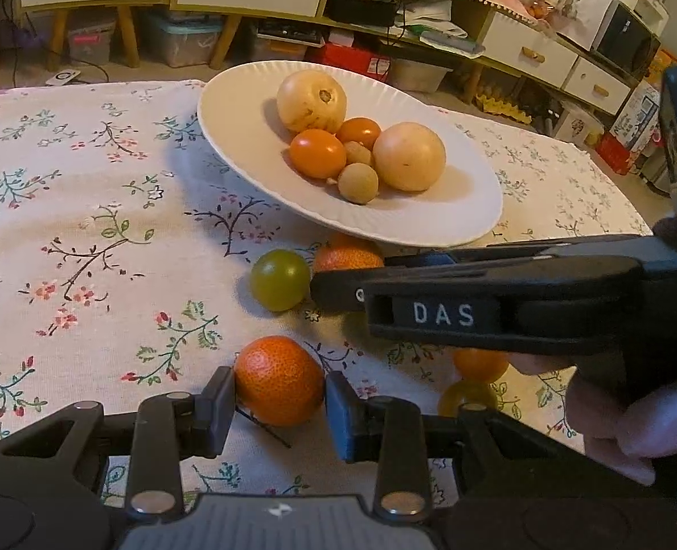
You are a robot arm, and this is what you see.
lens-to-mandarin at (278, 379) distance - 0.144 metres
the spot at pixel (505, 62) minus the spot at pixel (298, 62) depth - 0.905 metres
range to the flowered counter at (8, 245) - 0.168 metres
camera-to-spot at pixel (179, 24) distance - 0.891 metres
